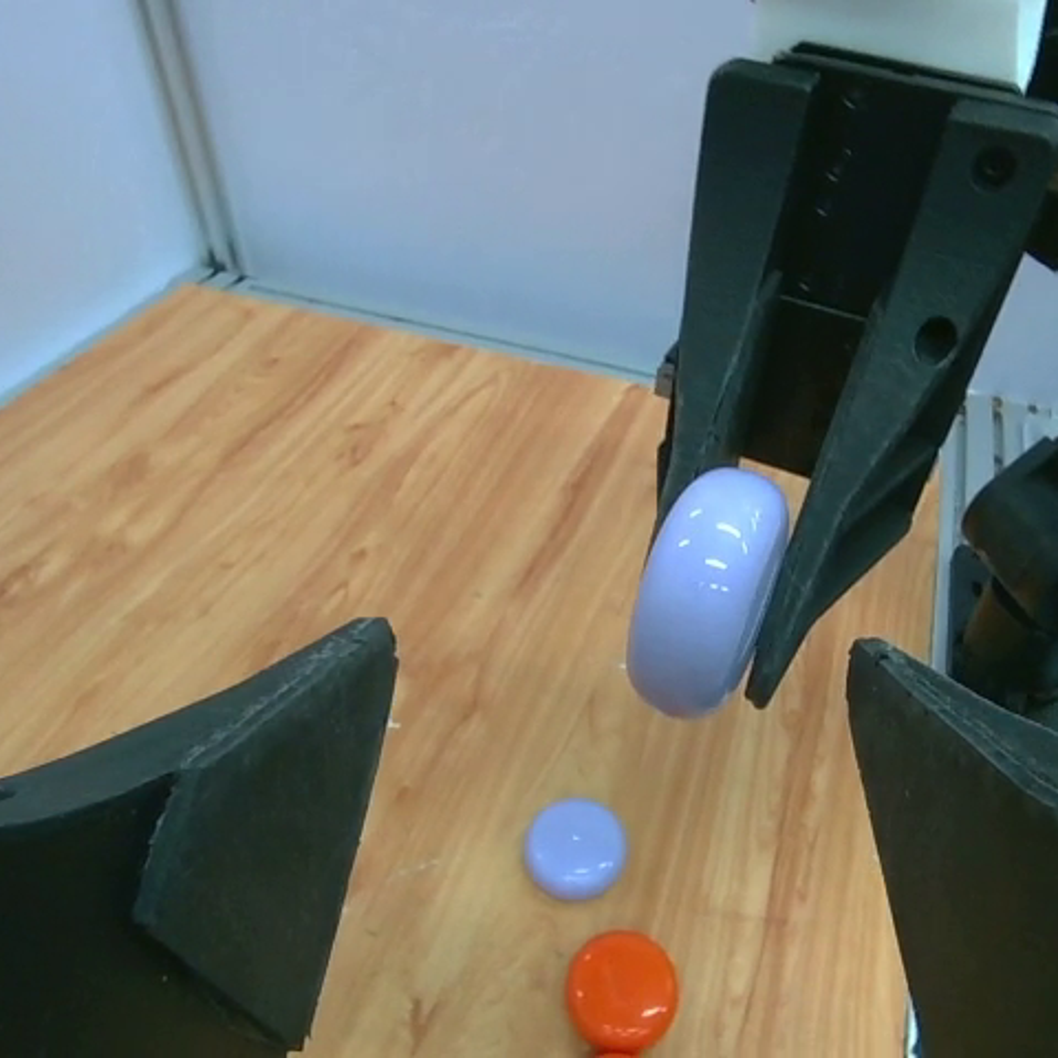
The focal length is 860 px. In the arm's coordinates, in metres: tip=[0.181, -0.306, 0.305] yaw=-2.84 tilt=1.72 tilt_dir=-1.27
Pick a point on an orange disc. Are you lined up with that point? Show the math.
Orange disc: at (620, 981)
Where the gripper would land if lowered straight down: below the picture
Offset right in the picture ≈ 0.009 m
Offset up in the picture ≈ 0.047 m
Picture right, in the arm's axes = (cos(yaw), sin(yaw)) = (cos(-2.84), sin(-2.84)) = (-0.955, -0.297)
Picture up, in the arm's axes = (-sin(yaw), cos(yaw)) = (0.297, -0.955)
Move = offset right × picture right + offset up × picture up = 0.009 × (-0.955, -0.297) + 0.047 × (0.297, -0.955) = (0.005, -0.048) m
Target = tip + move = (0.181, -0.306) + (0.005, -0.048) = (0.186, -0.354) m
Distance to move = √(0.005² + (-0.048)²) = 0.048 m
Lined up (within 0.02 m)? 0.048 ≥ 0.02, so no
